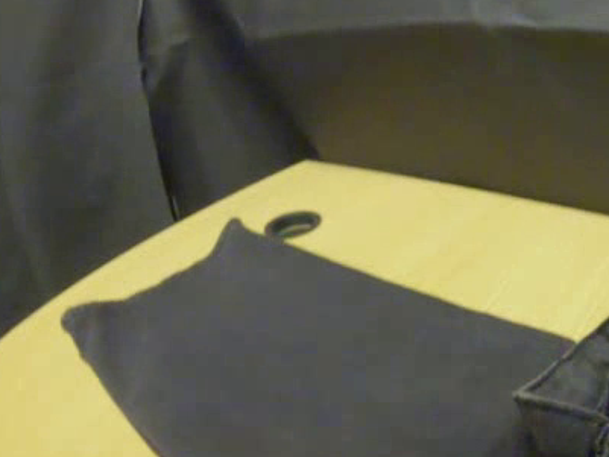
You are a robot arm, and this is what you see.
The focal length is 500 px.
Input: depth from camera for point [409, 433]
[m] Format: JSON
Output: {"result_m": 0.213}
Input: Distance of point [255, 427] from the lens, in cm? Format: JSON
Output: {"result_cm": 25.0}
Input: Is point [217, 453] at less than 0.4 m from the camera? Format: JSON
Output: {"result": true}
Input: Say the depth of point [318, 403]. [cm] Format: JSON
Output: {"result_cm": 25.0}
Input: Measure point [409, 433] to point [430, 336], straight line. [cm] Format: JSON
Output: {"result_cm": 7.6}
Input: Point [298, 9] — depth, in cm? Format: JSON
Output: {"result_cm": 47.8}
